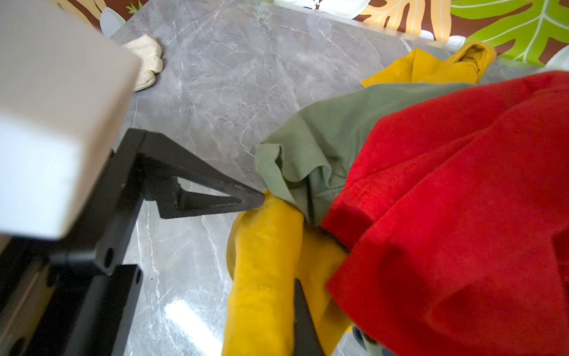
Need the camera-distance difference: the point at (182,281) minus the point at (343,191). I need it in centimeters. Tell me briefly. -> 11.9 cm farther.
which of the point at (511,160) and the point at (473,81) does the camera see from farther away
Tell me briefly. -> The point at (473,81), I'd say.
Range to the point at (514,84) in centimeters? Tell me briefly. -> About 12.3 cm.
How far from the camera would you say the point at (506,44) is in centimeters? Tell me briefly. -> Its depth is about 30.8 cm.
